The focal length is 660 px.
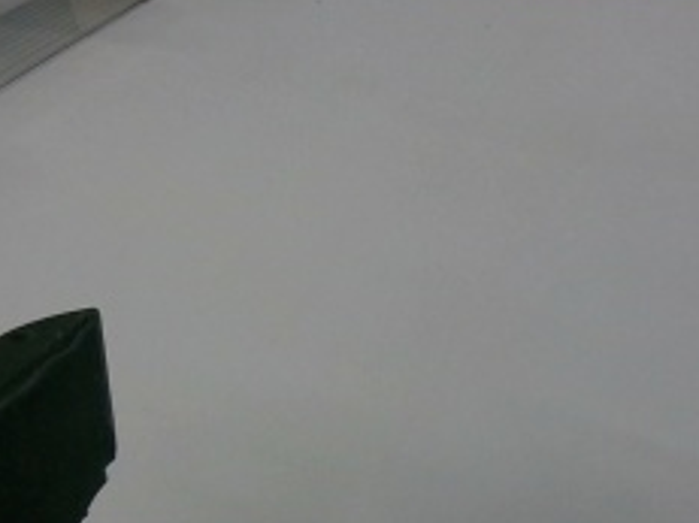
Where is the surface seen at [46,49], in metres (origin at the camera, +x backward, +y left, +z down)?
(-0.412, 0.184, -0.129)

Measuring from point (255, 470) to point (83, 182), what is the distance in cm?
17.7

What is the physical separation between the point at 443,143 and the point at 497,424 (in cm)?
14.0

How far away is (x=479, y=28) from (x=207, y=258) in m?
0.203

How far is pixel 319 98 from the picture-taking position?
324mm

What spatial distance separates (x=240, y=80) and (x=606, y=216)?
0.204m

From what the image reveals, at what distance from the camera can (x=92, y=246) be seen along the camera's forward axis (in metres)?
0.266

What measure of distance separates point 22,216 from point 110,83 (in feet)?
0.371

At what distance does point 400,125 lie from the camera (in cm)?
29.7

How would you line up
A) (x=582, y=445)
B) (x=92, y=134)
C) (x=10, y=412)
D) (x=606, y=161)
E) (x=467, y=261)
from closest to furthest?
1. (x=10, y=412)
2. (x=582, y=445)
3. (x=467, y=261)
4. (x=606, y=161)
5. (x=92, y=134)

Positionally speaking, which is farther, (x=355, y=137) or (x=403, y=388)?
(x=355, y=137)

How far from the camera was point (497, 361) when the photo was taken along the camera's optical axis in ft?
0.644

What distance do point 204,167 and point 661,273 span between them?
0.191 m

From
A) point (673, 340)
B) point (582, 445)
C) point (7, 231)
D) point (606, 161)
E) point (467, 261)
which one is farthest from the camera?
point (7, 231)

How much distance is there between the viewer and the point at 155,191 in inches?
11.30

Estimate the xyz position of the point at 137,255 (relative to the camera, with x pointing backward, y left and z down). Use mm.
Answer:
(-257, 82, -2)

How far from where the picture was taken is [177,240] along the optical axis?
261 millimetres

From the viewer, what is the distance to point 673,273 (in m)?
0.211

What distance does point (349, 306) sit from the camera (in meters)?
0.222

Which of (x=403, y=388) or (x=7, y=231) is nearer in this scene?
(x=403, y=388)

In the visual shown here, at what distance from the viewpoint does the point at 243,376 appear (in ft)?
0.677

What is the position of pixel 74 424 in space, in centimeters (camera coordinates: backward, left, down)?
(-7.7, 3.2, 1.9)

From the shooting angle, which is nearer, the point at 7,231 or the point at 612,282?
the point at 612,282
